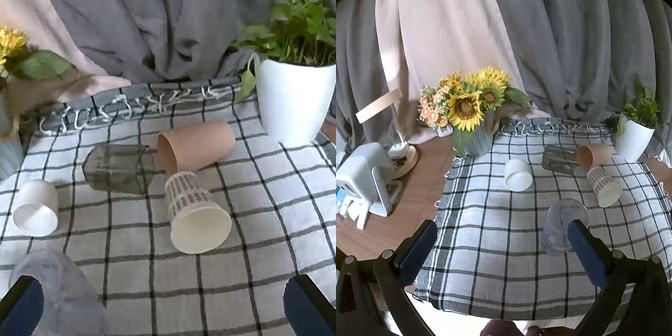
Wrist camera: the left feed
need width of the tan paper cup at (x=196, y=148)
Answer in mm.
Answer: approx. 67 millimetres
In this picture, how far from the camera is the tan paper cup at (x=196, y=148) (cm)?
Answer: approx. 43.6 centimetres
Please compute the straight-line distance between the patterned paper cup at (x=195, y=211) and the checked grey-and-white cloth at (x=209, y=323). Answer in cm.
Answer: approx. 12.5 centimetres
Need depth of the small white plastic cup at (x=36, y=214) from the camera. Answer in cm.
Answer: approx. 40.3 centimetres
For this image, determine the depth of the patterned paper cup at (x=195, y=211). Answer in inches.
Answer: approx. 13.4 inches
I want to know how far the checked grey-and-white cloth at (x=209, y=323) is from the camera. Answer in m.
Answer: approx. 0.310 metres
